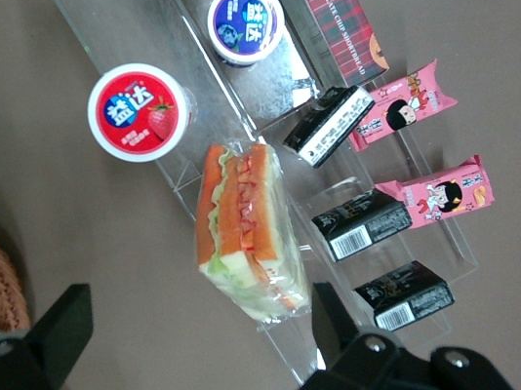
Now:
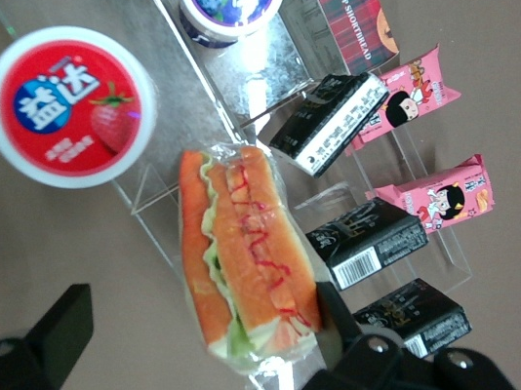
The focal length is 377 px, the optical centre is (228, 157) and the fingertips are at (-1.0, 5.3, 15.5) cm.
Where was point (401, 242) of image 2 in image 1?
[388, 222]
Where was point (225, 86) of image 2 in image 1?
[248, 97]
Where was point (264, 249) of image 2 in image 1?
[247, 212]
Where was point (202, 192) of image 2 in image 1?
[217, 174]
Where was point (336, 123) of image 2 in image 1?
[331, 125]
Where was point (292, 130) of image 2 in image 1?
[298, 131]
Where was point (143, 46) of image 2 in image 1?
[184, 69]
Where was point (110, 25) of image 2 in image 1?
[161, 55]
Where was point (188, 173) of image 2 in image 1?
[211, 160]
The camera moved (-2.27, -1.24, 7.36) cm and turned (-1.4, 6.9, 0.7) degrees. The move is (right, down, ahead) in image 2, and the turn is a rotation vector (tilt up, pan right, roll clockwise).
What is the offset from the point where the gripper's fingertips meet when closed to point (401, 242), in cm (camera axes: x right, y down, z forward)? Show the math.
Match in image 1: (388, 222)
Lens distortion: small
With the camera's turn undone = (388, 222) rotated by (1.4, -6.9, -0.7) degrees = (337, 208)
Parallax in x = 337 - 401 = -64 px
Pixels from centre = 337 - 228 = 109 px
Depth = (focal length · move right - pixels from centre · move ahead) / parallax = (377 · (-2.27) - 109 · 7.36) / (-64) = (-855.79 - 802.24) / (-64) = -1658.03 / (-64) = 25.9 cm
Right of the camera = (x - centre x) · depth / focal length = (401 - 228) · 25.9 / 377 = 11.9 cm
Down from the camera = (y - centre y) · depth / focal length = (242 - 157) · 25.9 / 377 = 5.8 cm
From the fingertips = (right, down, depth) - fingertips = (11.9, 5.8, 25.9) - (-1.0, 5.3, 15.5) = (12.9, 0.5, 10.4) cm
Would closing now pinch that exact spot? no
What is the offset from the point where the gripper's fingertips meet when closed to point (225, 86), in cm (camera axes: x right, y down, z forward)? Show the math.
Match in image 1: (248, 97)
Lens distortion: small
With the camera's turn undone = (248, 97) rotated by (1.4, -6.9, -0.7) degrees = (202, 87)
Parallax in x = 202 - 225 = -23 px
Pixels from centre = 202 - 228 = -26 px
Depth = (focal length · move right - pixels from centre · move ahead) / parallax = (377 · (-2.27) - (-26) · 7.36) / (-23) = (-855.79 - (-191.36)) / (-23) = -664.43 / (-23) = 28.9 cm
Right of the camera = (x - centre x) · depth / focal length = (225 - 228) · 28.9 / 377 = -0.2 cm
Down from the camera = (y - centre y) · depth / focal length = (86 - 157) · 28.9 / 377 = -5.4 cm
From the fingertips = (right, down, depth) - fingertips = (-0.2, -5.4, 28.9) - (-1.0, 5.3, 15.5) = (0.8, -10.7, 13.4) cm
Would closing now pinch that exact spot? no
